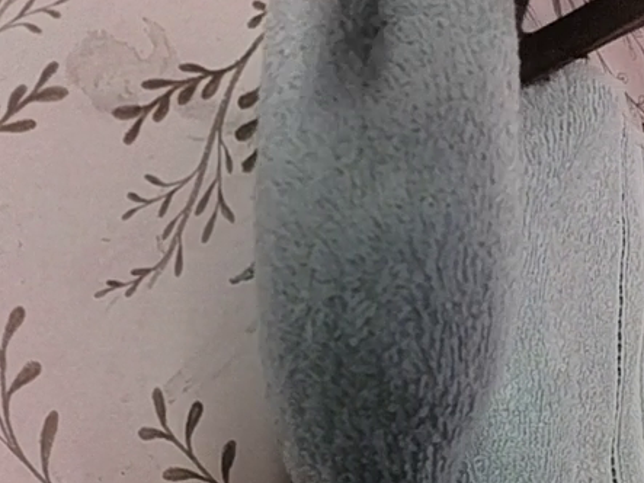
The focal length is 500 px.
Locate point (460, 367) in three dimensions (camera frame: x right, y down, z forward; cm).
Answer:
(1.9, 1.8, 6.6)

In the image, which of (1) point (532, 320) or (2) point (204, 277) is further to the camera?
(1) point (532, 320)

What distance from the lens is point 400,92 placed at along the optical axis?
7.1cm

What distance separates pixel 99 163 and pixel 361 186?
5.4 cm

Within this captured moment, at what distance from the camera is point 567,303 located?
13.1 centimetres

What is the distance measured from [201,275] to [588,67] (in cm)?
15.0

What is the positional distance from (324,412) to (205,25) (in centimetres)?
8.4

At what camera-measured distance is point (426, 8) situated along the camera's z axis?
0.234 ft

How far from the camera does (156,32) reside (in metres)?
0.097

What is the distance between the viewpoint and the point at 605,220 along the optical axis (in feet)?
0.469

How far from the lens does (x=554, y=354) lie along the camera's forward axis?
0.126m

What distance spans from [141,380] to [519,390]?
0.302 ft

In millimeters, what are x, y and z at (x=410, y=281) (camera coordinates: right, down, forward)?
(12, 6, 67)

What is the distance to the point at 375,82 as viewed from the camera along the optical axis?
7.2 centimetres

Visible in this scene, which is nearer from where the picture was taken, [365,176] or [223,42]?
[365,176]

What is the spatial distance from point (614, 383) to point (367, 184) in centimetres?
12.5

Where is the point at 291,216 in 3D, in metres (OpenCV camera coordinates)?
(-0.004, -0.004, 0.072)

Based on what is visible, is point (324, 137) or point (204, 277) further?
point (204, 277)

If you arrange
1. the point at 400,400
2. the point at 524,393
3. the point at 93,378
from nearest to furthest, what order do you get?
the point at 400,400 → the point at 93,378 → the point at 524,393

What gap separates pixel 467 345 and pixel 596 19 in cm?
8.8

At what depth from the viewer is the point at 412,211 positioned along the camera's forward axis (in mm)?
69

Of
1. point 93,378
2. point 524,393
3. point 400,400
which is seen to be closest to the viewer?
point 400,400

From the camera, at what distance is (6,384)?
78mm
